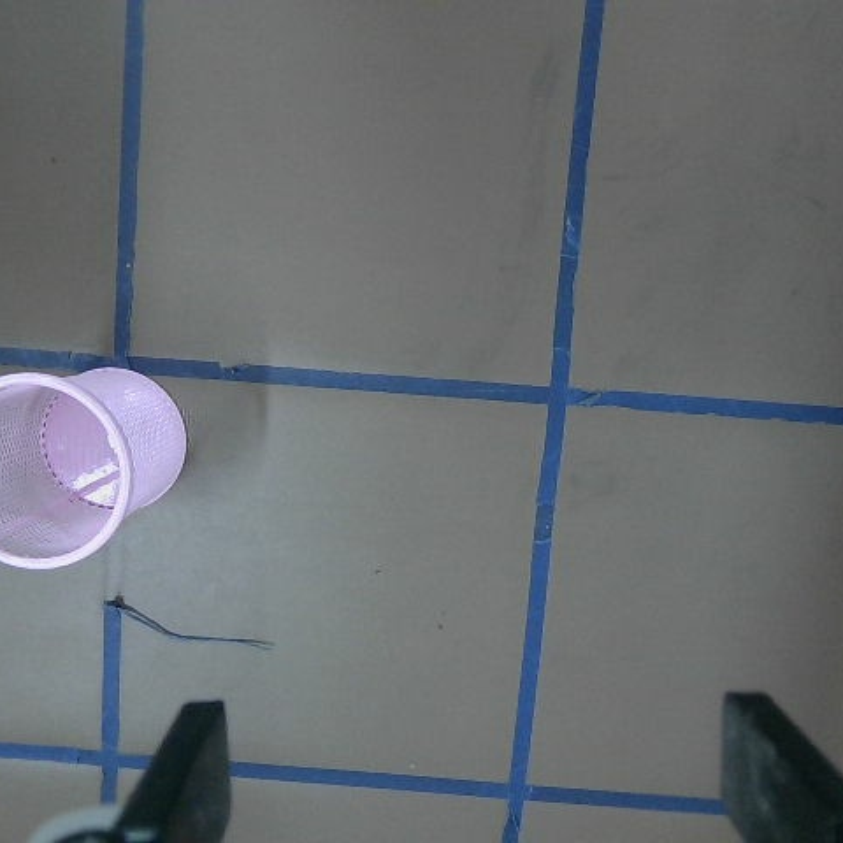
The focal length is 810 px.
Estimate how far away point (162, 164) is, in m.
0.443
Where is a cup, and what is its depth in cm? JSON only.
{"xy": [55, 466], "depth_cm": 45.7}
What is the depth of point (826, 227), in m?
0.441
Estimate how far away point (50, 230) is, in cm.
44.8
